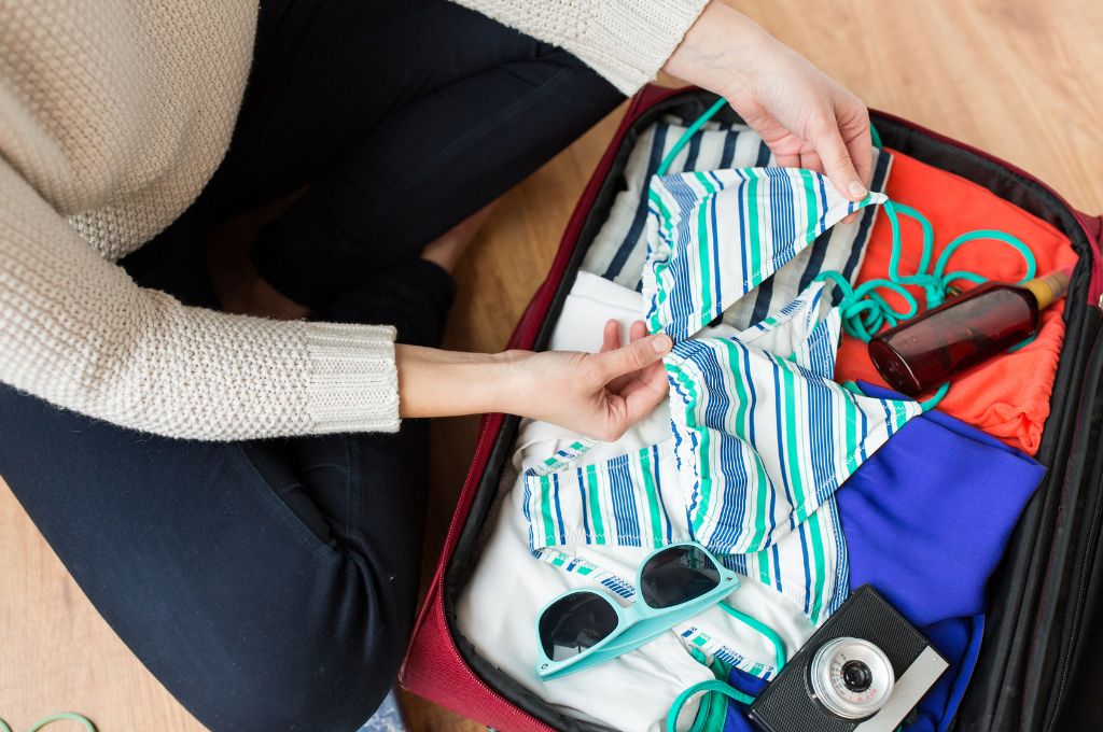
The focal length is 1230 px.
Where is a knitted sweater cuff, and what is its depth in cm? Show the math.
Location: (352, 378)
Edge pixels: (341, 324), (361, 431)
Apparent size = √((361 − 341)² + (431 − 324)²) = 109 px
Real size ≈ 7.2 cm
Distance from the camera = focal length × real size ÷ apparent size = 1230 × 7.2 ÷ 109 = 81.2 cm
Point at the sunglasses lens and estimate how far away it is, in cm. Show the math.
Location: (678, 577)
Edge pixels: (640, 589), (716, 565)
Apparent size = √((716 − 640)² + (589 − 565)²) = 80 px
Real size ≈ 5.6 cm
Distance from the camera = focal length × real size ÷ apparent size = 1230 × 5.6 ÷ 80 = 86.1 cm
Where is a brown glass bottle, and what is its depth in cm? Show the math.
Location: (962, 332)
Edge pixels: (880, 371), (1067, 281)
Apparent size = √((1067 − 880)² + (371 − 281)²) = 208 px
Real size ≈ 15.7 cm
Distance from the camera = focal length × real size ÷ apparent size = 1230 × 15.7 ÷ 208 = 92.8 cm
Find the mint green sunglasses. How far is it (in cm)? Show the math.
Location: (636, 623)
Edge pixels: (536, 662), (720, 565)
Apparent size = √((720 − 536)² + (662 − 565)²) = 208 px
Real size ≈ 14.6 cm
Distance from the camera = focal length × real size ÷ apparent size = 1230 × 14.6 ÷ 208 = 86.3 cm
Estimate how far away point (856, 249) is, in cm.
99.7
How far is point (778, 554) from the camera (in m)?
0.89
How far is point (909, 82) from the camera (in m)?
1.27
